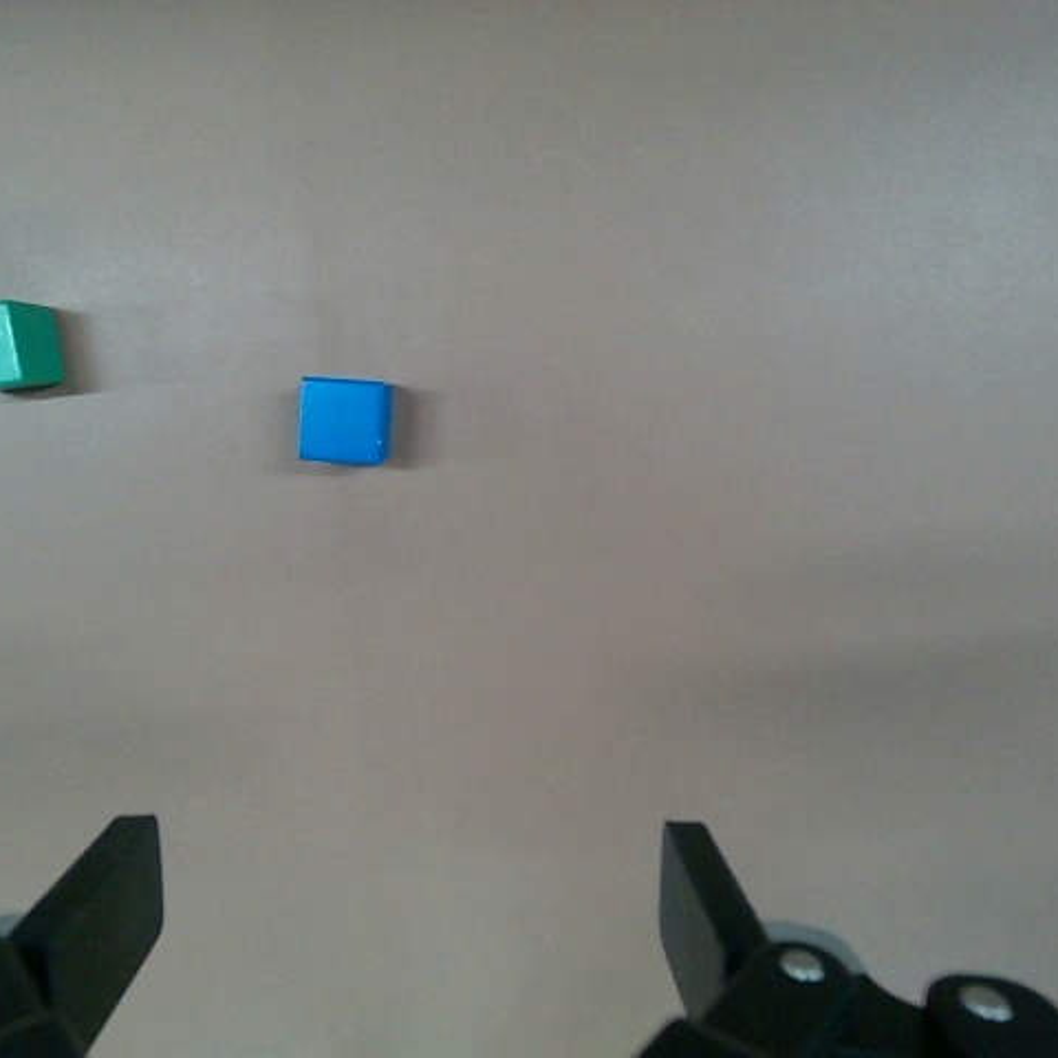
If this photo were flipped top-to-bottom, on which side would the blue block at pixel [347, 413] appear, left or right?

left

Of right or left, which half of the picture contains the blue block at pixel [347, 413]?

left

